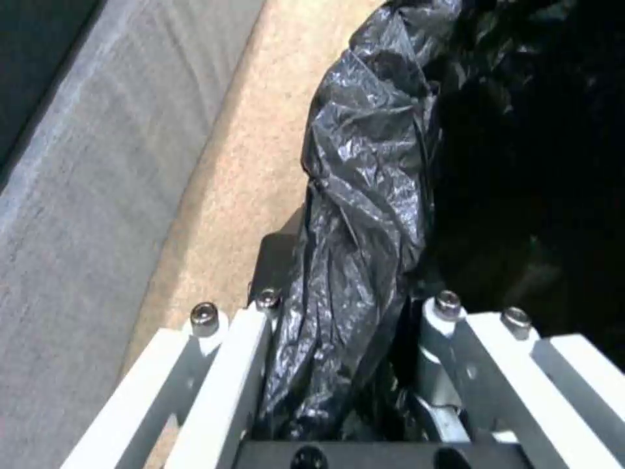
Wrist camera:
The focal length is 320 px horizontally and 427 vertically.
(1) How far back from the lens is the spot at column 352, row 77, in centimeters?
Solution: 12.2 centimeters
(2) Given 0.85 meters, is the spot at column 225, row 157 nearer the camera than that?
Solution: yes
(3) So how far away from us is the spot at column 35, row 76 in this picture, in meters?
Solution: 0.248 meters
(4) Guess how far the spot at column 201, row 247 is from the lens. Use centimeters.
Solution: 38.8 centimeters
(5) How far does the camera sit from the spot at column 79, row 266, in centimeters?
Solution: 29.5 centimeters
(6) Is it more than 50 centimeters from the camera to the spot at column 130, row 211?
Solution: no
